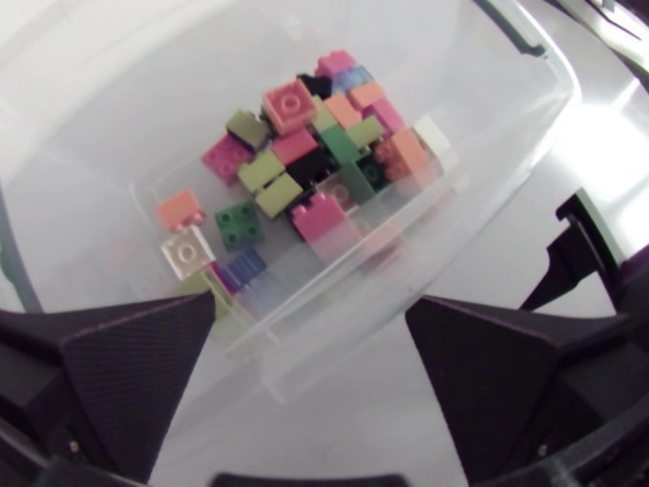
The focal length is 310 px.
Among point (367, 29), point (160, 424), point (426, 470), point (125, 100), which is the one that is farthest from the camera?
point (367, 29)

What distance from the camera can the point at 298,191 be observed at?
217mm

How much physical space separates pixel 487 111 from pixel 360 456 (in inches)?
14.65

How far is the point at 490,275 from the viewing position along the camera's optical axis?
23.7 centimetres

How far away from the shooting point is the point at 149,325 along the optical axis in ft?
0.209

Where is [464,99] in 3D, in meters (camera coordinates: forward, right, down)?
(0.308, 0.169, -0.167)

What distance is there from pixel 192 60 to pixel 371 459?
0.512 m

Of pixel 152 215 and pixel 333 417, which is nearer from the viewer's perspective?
pixel 333 417

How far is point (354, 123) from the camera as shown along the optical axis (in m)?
0.230

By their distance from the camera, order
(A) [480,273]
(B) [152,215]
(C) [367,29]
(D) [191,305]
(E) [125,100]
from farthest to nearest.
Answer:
(C) [367,29]
(E) [125,100]
(B) [152,215]
(A) [480,273]
(D) [191,305]

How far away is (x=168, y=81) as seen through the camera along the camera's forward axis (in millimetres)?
338

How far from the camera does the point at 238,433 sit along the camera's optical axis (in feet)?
0.653

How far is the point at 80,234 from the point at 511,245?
444mm

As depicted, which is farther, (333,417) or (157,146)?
(157,146)

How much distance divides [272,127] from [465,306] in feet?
0.651

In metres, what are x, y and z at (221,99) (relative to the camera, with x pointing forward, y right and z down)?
(0.317, -0.121, -0.168)

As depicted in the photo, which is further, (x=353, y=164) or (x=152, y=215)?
(x=152, y=215)

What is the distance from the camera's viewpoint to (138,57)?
1.242 feet

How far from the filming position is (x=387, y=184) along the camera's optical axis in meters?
0.235

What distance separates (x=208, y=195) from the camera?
0.270 meters

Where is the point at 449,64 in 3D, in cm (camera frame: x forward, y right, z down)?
(33.4, 17.1, -23.5)

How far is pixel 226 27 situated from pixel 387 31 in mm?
257

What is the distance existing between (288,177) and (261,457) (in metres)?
0.217
